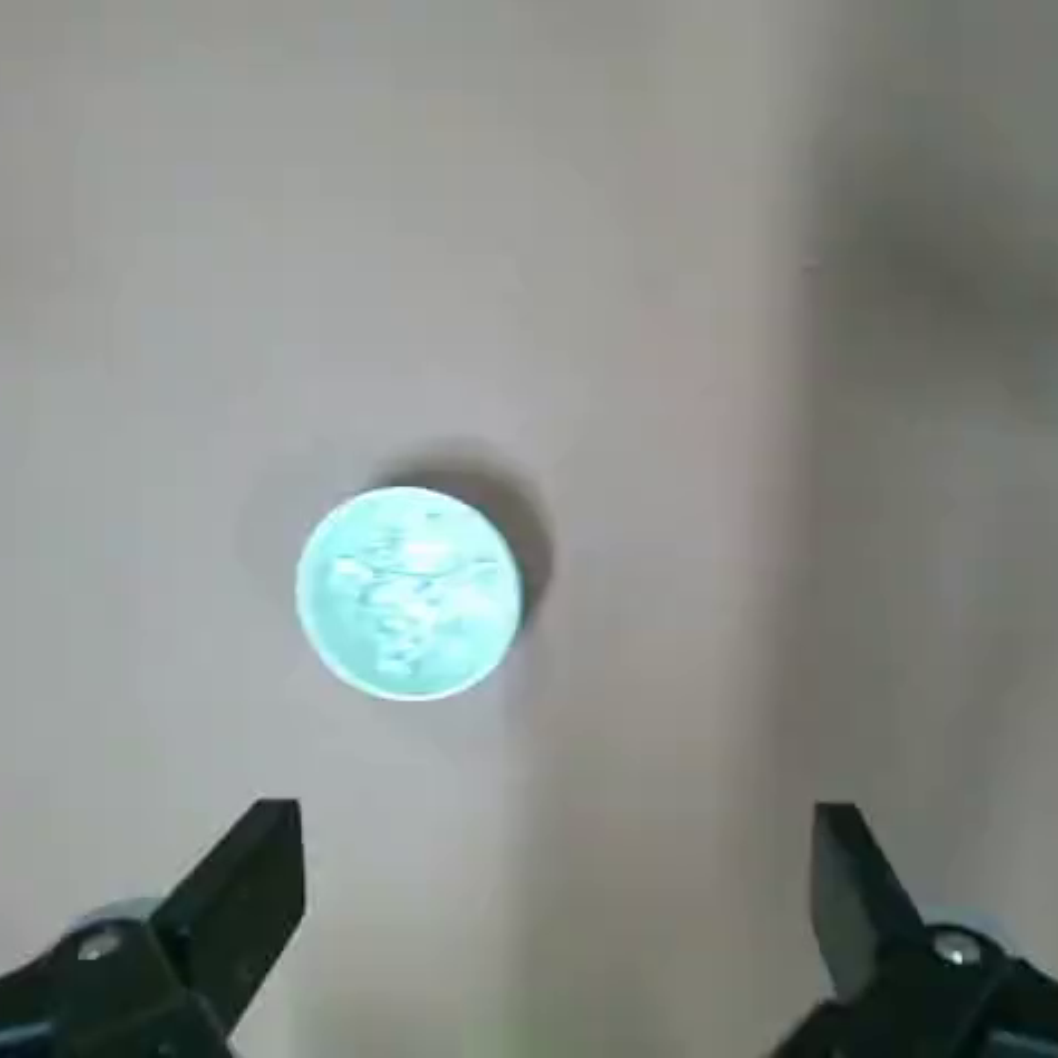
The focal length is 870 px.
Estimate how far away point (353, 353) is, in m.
0.559
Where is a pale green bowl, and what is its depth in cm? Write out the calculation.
Location: (409, 579)
Endpoints: (297, 593), (521, 593)
Size in pixels = 521 - 297 = 224 px
True size ≈ 14.0 cm
Distance = focal length × true size / size in pixels = 870 × 14.0 / 224 = 54.4 cm
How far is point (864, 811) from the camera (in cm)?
59.8
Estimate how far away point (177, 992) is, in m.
0.084
